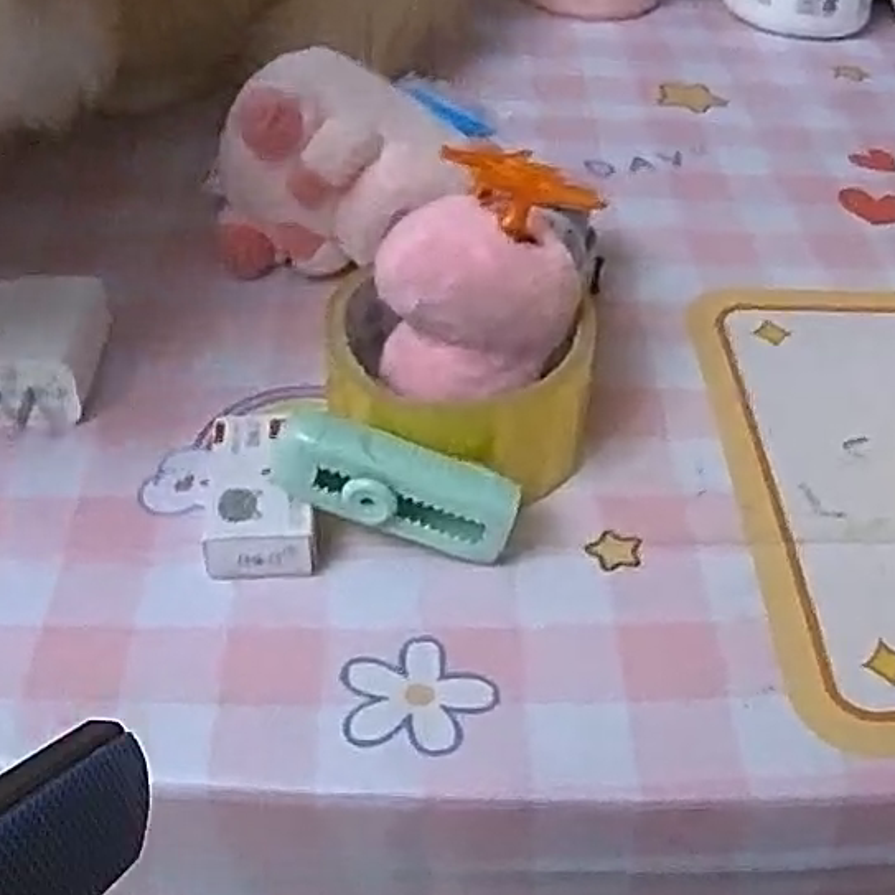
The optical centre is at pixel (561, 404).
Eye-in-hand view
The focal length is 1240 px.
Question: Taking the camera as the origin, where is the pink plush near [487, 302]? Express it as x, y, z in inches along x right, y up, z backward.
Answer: -0.8, 1.5, -14.2

